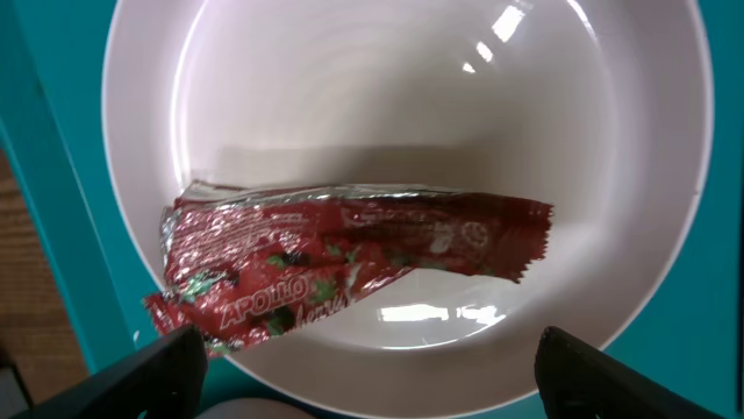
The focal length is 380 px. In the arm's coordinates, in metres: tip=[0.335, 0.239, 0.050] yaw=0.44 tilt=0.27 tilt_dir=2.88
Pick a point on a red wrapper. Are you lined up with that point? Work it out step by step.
Red wrapper: at (280, 254)
Where the gripper would land: (389, 290)
Error right in the image ~ -0.036 m
Error up in the image ~ 0.010 m
Image right, in the arm's axes = (cos(yaw), sin(yaw)) = (cos(0.44), sin(0.44)) = (0.905, 0.426)
Image up, in the arm's axes = (-sin(yaw), cos(yaw)) = (-0.426, 0.905)
Move = error right * image right + error up * image up = -0.036 * (0.905, 0.426) + 0.010 * (-0.426, 0.905) = (-0.037, -0.006) m
Target = tip + move = (0.335, 0.239) + (-0.037, -0.006) = (0.298, 0.233) m
Distance to move = sqrt((-0.037)**2 + (-0.006)**2) = 0.037 m
Lined up (within 0.02 m)? 0.037 >= 0.02, so no
